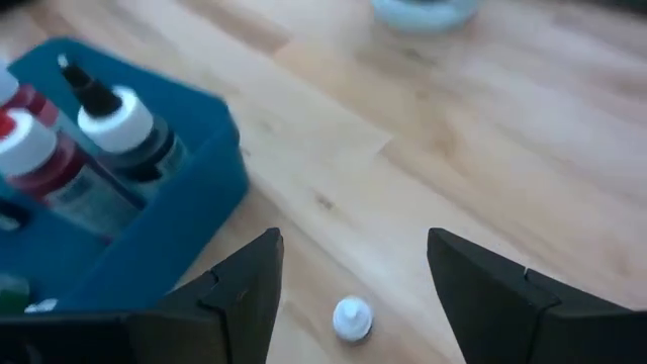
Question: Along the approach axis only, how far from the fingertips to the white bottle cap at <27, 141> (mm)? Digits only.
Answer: 46

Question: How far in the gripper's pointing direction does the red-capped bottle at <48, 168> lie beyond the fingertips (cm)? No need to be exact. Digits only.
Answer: 5

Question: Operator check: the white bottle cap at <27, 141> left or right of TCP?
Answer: left

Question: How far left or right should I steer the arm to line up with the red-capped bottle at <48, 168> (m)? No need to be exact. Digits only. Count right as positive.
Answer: -0.14

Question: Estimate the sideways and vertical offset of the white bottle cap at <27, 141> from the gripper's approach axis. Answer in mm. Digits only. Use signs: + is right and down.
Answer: [-142, -23]

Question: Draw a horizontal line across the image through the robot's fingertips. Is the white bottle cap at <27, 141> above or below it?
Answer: above

